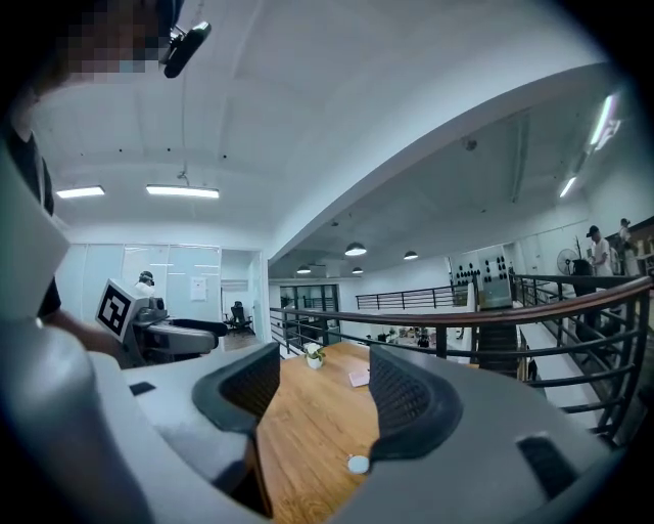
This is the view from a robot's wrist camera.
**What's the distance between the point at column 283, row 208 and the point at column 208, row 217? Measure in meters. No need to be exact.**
Best guess: 1.8 m.

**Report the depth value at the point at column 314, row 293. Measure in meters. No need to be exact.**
I'd estimate 7.2 m.

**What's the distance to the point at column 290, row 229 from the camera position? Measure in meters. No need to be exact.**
Depth: 2.5 m.

